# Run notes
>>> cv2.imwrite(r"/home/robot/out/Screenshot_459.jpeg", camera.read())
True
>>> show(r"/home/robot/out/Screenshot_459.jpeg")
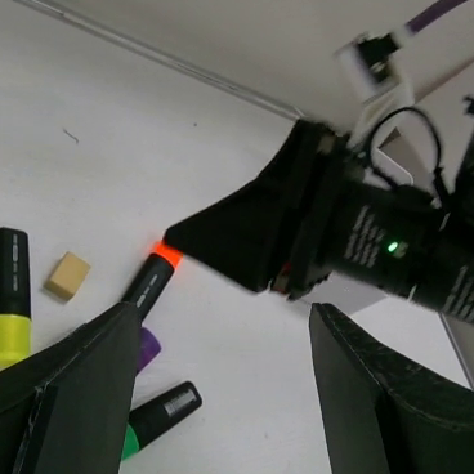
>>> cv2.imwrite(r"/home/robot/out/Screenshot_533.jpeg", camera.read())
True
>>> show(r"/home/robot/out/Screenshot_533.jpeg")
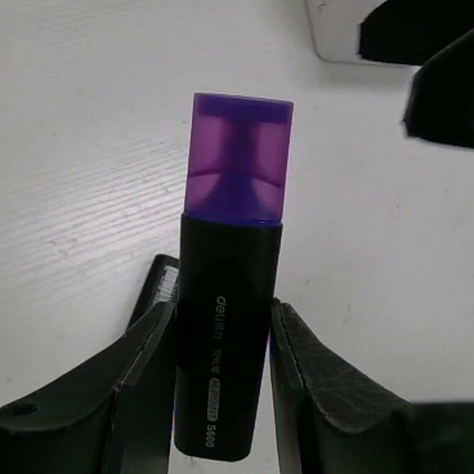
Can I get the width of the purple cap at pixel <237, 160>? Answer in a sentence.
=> It's about 25 mm across.
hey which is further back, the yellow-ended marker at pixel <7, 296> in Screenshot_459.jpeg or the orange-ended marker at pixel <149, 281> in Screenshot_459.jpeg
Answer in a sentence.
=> The orange-ended marker, it's more distant.
